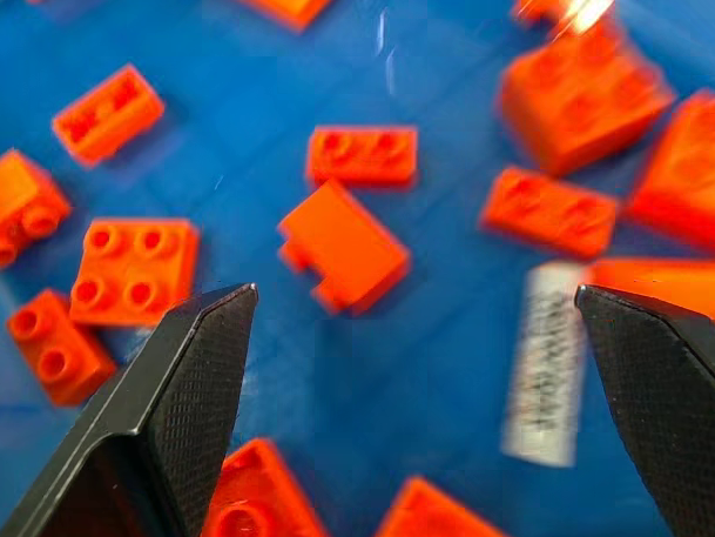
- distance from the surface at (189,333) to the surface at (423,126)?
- 10.4 centimeters.
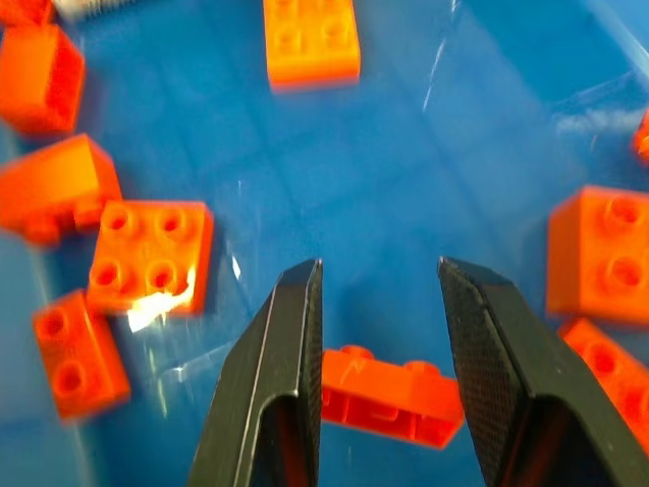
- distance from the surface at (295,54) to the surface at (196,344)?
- 10.7 centimeters.
